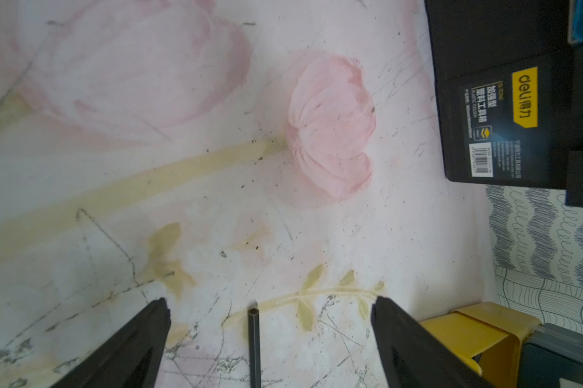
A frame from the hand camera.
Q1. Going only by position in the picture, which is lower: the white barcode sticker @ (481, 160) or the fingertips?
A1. the fingertips

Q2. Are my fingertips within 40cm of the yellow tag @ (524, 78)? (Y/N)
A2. Y

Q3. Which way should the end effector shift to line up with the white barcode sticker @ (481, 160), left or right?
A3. right

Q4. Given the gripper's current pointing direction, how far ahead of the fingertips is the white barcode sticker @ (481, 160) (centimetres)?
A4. 18.6

